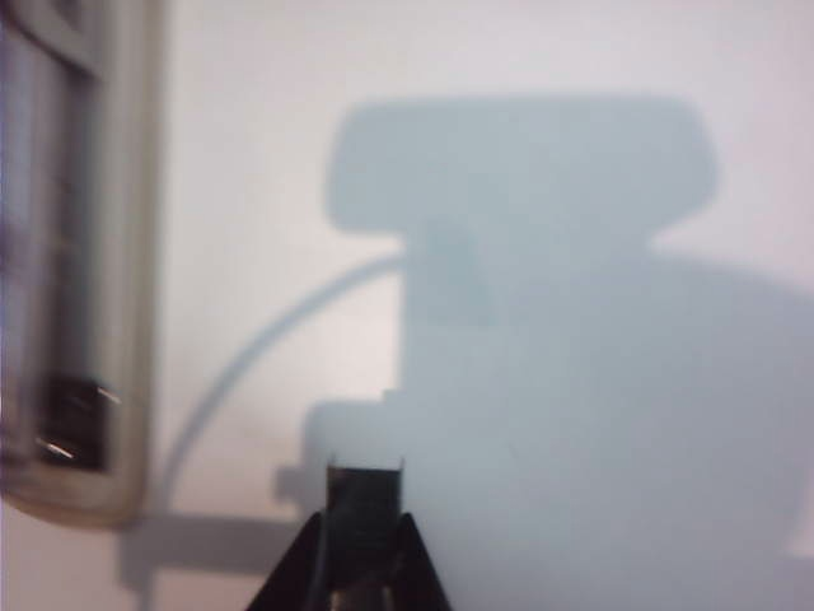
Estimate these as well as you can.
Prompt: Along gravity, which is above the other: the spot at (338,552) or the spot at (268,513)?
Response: the spot at (338,552)

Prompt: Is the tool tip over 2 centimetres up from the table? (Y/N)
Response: Y

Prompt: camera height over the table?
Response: roughly 12.7 centimetres

